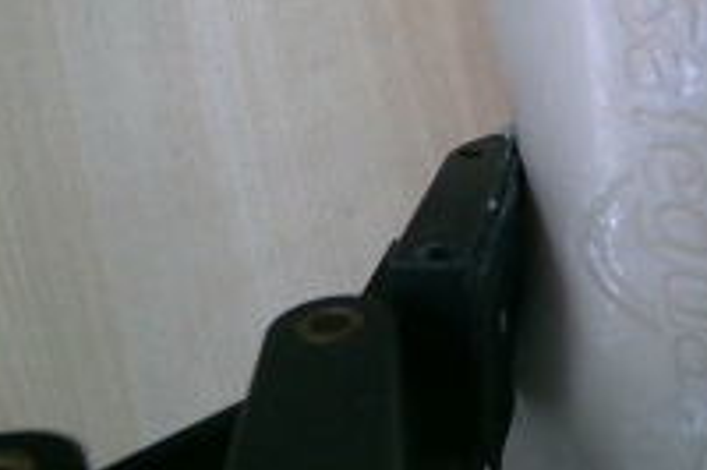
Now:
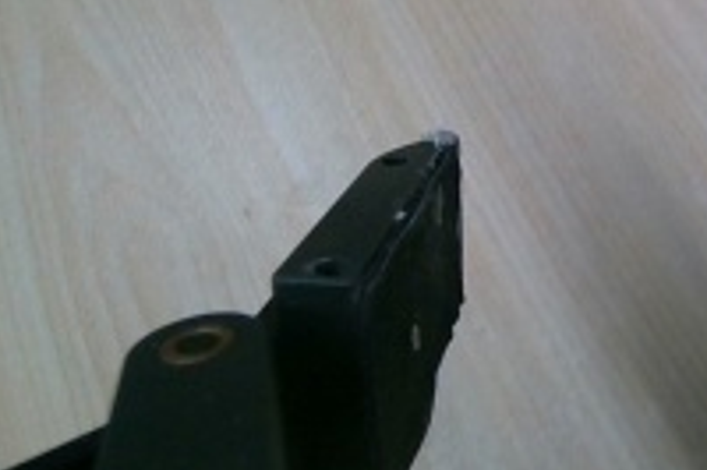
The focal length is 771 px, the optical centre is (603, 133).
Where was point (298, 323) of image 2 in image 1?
on the gripper
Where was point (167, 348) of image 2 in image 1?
on the gripper
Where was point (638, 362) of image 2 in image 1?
out of view
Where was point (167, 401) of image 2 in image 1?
on the gripper
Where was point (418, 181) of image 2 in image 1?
on the gripper
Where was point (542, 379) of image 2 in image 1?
out of view
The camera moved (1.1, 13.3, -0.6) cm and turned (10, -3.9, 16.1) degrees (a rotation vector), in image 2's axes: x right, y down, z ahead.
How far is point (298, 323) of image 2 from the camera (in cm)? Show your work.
In image 1: it moves with the camera, so can't triangulate
Estimated depth: about 6.7 cm
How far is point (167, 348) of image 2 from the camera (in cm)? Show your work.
In image 1: it moves with the camera, so can't triangulate
Estimated depth: about 6.5 cm
